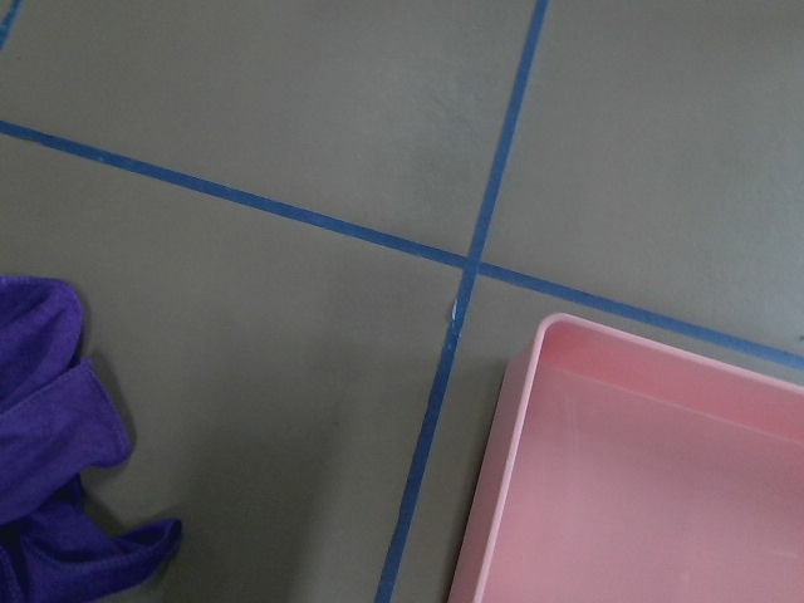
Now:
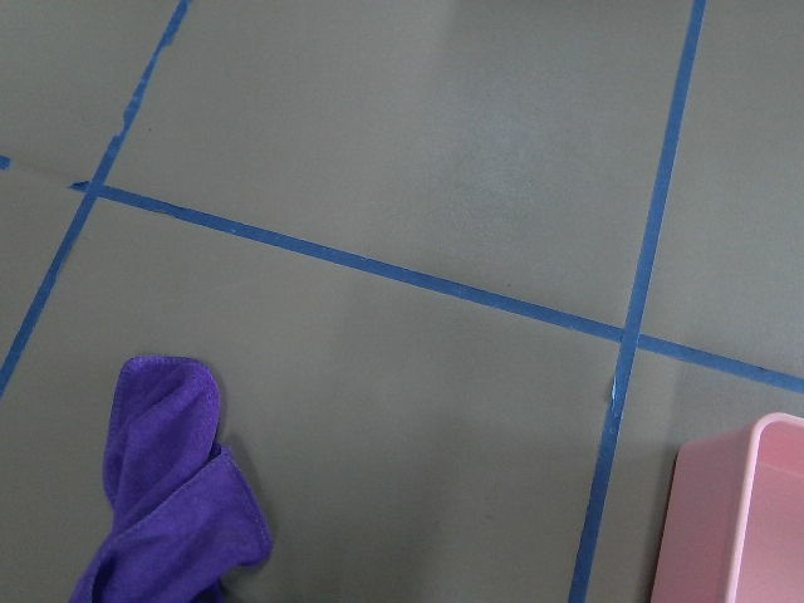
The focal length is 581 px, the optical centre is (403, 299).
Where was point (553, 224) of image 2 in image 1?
[408, 161]
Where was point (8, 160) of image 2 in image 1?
out of view
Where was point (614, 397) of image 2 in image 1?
[454, 318]
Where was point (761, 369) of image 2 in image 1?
[585, 295]
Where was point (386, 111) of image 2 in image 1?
[256, 49]
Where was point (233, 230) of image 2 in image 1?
[100, 158]
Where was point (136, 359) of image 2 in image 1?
[1, 279]
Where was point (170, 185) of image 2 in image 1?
[38, 113]
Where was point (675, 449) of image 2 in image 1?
[503, 363]
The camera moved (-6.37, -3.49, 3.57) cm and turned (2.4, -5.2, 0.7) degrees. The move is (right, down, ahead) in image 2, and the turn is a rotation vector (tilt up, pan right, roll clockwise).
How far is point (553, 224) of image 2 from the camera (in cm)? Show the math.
Same point in image 1: (408, 161)
Lens distortion: small
Corrected for the turn = (408, 161) rotated by (-2.4, 5.2, -0.7) degrees = (459, 186)
Shift in x = 459 - 553 = -94 px
Pixels from centre = 459 - 403 = 56 px
Depth = (focal length · move right - pixels from centre · move ahead) / shift = (581 · (-6.37) - 56 · 3.57) / (-94) = (-3700.97 - 199.92) / (-94) = -3900.89 / (-94) = 41.5 cm
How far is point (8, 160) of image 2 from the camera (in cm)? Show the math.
Same point in image 1: out of view, so can't triangulate
Depth ≈ 44.3 cm
